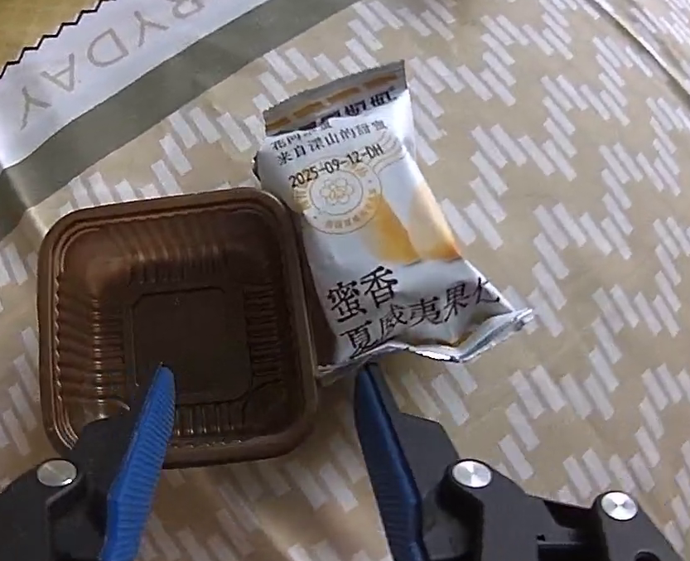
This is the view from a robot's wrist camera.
Query: Judging by depth only, is point x=388, y=195 nearer to the viewer than point x=519, y=156?
Result: yes
Query: Any idea how far point x=253, y=403 is from point x=388, y=195?
Result: Just about 6.8 cm.
Query: What's the depth to point x=434, y=188?
Result: Maybe 16.2 cm.
Query: Camera distance of point x=471, y=437?
Result: The camera is 14.6 cm from point x=471, y=437.
Query: camera to point x=415, y=377 distance pls
Result: It's about 14.9 cm away.
Query: how about point x=253, y=403, is it farther than 26 cm from the camera
Result: no
Query: how far is point x=471, y=437 from point x=519, y=156 in real life
Result: About 9.4 cm apart.
Query: Could you estimate how far point x=129, y=328 is from the camera?
Result: 14.3 cm.
